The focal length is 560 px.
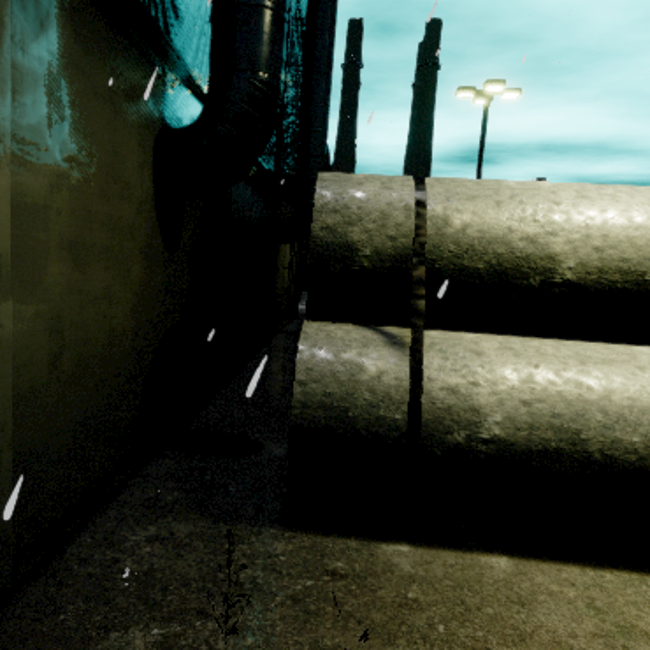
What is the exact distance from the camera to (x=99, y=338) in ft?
18.8

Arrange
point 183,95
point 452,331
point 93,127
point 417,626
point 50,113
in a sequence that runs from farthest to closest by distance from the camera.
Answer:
1. point 183,95
2. point 452,331
3. point 93,127
4. point 50,113
5. point 417,626

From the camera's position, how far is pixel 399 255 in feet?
20.4

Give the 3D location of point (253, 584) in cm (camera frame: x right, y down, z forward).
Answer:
(-60, 212, 446)

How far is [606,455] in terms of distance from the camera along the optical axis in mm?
5332

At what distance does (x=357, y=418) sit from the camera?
5377 mm

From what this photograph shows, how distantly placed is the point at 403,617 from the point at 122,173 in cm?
514

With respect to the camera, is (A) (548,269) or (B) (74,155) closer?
(B) (74,155)

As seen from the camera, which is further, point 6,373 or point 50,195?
point 50,195

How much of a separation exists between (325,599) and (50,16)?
515 centimetres

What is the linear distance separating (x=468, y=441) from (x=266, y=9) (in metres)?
5.49

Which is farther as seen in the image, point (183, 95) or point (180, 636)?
point (183, 95)

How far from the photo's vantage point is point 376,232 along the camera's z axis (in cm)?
623

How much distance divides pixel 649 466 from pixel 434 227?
3.01 metres

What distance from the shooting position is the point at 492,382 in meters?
5.53

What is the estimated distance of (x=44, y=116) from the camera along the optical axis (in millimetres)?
4410

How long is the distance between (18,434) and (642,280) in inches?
242

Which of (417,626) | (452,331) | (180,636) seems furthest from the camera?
(452,331)

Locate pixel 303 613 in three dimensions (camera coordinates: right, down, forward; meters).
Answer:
(-0.18, 2.18, 4.15)

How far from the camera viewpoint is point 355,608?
4302 mm

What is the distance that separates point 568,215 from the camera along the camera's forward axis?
6296 mm

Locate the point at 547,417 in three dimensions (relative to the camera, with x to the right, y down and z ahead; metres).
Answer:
(2.00, 0.86, 5.39)

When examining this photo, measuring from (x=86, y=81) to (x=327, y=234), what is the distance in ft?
9.20
